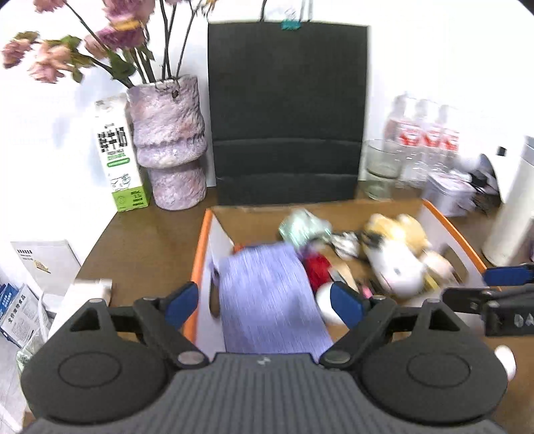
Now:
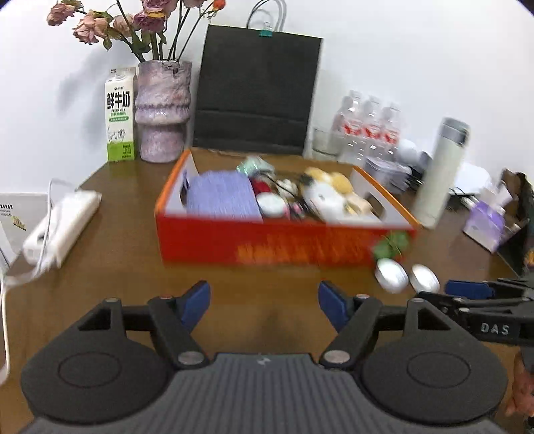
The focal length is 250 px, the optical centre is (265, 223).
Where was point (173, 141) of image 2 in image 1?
[191, 181]
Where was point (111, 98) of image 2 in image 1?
[103, 139]
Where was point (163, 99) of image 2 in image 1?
[166, 134]
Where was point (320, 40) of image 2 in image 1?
[367, 29]
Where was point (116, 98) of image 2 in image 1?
[109, 138]
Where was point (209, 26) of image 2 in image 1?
[209, 25]
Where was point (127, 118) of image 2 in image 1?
[128, 159]
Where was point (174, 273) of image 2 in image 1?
hidden
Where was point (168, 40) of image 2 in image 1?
[156, 55]
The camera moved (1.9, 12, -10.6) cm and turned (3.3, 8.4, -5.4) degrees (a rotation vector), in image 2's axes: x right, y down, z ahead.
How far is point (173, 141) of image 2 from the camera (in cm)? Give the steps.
In image 1: (191, 181)
Lens distortion: too large to triangulate
Estimated depth ≈ 51.9 cm
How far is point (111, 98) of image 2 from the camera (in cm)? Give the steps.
In image 1: (103, 139)
Lens distortion: too large to triangulate
Estimated depth ≈ 43.3 cm
